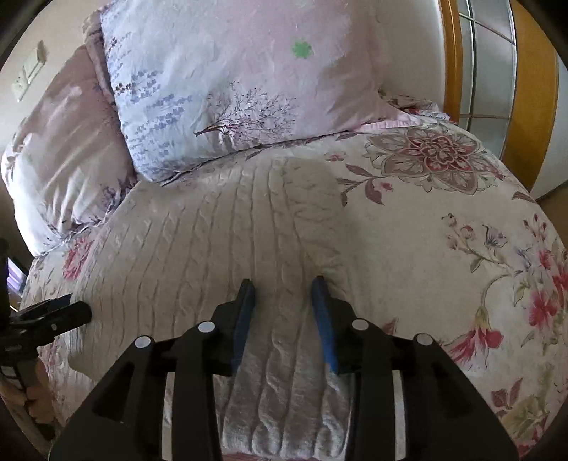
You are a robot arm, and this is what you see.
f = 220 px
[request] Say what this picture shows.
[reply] A cream cable-knit garment lies on a floral bedspread in front of some pillows, with black gripper fingers reaching in from below.
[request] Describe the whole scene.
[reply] A bed is covered with a pale spread patterned with pink and red flowers, and pillows with printed designs rest at the back. A cream cable-knit piece of clothing is spread out in front of the pillows. Black gripper fingers come in from the bottom edge, and a hand is partly visible at the lower left.
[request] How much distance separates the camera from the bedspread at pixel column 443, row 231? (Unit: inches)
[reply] 5.9 in.
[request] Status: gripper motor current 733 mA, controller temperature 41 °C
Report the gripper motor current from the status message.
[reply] 733 mA
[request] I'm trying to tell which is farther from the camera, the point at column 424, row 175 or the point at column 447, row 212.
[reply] The point at column 424, row 175.
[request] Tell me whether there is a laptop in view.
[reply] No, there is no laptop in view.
